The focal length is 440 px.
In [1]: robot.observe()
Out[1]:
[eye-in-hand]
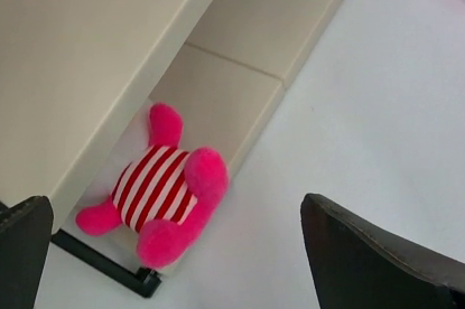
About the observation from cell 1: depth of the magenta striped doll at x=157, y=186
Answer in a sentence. The distance from the camera to the magenta striped doll at x=157, y=186 is 14.7 inches.
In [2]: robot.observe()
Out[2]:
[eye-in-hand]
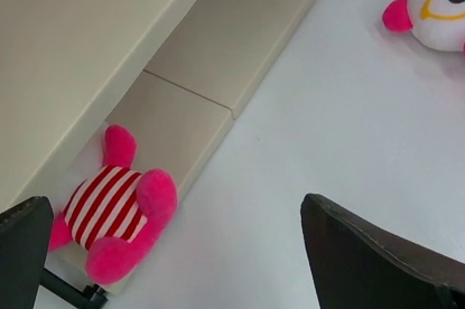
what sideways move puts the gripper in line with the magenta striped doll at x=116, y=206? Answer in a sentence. The horizontal offset in the image from the tool tip to the magenta striped doll at x=116, y=206 is 2.0 inches to the left.
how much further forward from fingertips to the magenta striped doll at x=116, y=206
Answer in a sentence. The gripper's remaining advance to be level with the magenta striped doll at x=116, y=206 is 5.0 inches.
